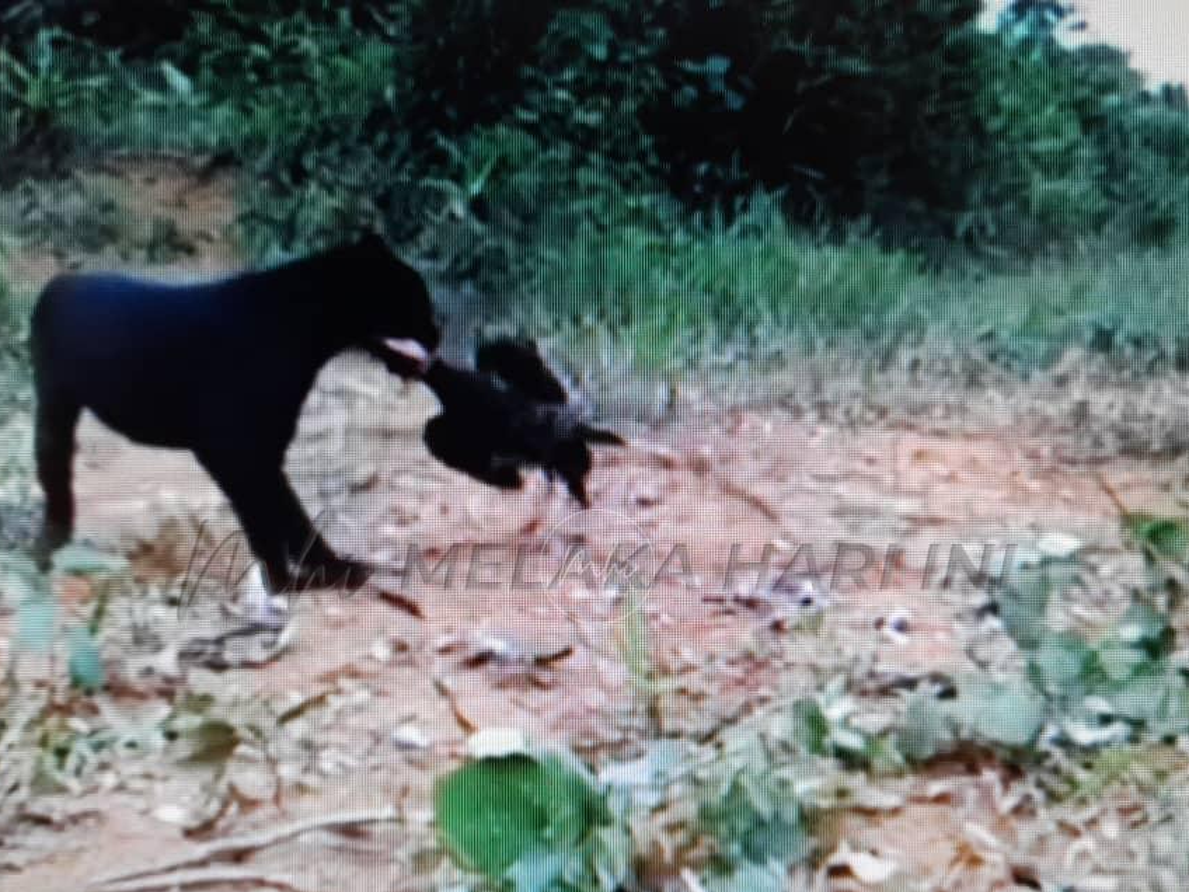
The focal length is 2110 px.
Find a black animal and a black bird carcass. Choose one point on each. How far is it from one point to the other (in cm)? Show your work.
Black animal: pixel (220, 380), depth: about 487.6 cm
Black bird carcass: pixel (511, 420), depth: about 490.6 cm
Offset in the image plane: about 67.7 cm
Depth offset = 490.6 - 487.6 = 3.0 cm
Straight-line distance = sqrt(offset in the image plane^2 + depth offset^2) = sqrt(67.7^2 + 3.0^2) = 67.8 cm
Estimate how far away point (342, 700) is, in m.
4.836
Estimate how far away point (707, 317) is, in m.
4.841
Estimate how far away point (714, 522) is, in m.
4.836
